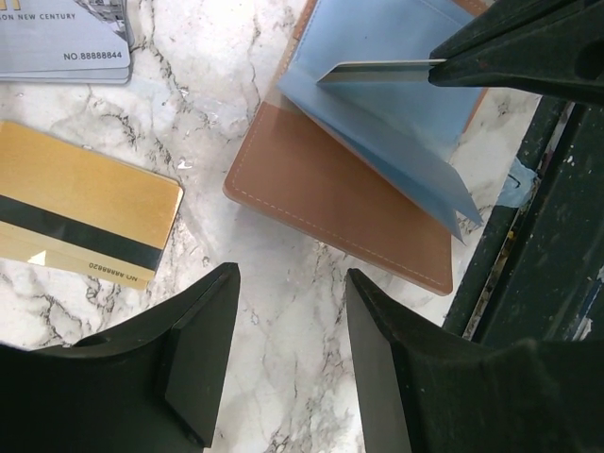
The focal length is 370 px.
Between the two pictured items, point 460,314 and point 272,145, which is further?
point 460,314

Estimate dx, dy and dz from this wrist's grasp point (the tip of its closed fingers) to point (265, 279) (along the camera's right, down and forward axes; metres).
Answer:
(-0.015, 0.009, 0.059)

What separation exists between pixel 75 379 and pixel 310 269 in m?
0.166

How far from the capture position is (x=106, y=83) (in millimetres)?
172

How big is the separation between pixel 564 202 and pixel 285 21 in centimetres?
19.4

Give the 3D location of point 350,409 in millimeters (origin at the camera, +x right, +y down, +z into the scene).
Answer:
(30, 115, 238)

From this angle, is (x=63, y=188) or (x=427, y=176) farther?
(x=63, y=188)

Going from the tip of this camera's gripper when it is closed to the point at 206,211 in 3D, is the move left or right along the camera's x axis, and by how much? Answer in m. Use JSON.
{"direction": "left", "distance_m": 0.045}

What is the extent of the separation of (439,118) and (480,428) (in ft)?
0.576

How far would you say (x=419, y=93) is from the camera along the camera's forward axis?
183mm

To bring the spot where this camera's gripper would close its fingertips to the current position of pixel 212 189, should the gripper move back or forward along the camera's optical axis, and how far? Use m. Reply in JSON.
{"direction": "forward", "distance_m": 0.043}

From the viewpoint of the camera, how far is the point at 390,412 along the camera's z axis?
0.068 meters

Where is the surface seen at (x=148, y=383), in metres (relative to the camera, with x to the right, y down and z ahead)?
(-0.028, 0.027, 0.066)

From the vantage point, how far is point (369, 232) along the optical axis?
0.487 feet

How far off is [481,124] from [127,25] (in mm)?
186

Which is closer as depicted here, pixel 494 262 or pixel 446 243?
pixel 446 243

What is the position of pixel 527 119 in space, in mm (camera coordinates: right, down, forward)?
(125, -63, 205)

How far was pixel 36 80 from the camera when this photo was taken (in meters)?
0.166

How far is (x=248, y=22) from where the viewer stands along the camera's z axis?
17.5 centimetres

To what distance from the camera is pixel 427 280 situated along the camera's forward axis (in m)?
0.152

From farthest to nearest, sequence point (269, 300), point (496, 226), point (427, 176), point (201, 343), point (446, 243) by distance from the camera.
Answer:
point (496, 226) → point (269, 300) → point (446, 243) → point (427, 176) → point (201, 343)

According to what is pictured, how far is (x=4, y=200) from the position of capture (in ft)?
0.581

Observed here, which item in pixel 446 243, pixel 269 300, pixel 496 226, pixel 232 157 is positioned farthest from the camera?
pixel 496 226

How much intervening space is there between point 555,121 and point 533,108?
0.108 feet

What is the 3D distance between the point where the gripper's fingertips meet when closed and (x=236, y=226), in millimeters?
62

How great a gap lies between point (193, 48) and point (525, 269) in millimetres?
229

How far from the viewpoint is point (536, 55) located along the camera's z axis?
3.77 inches
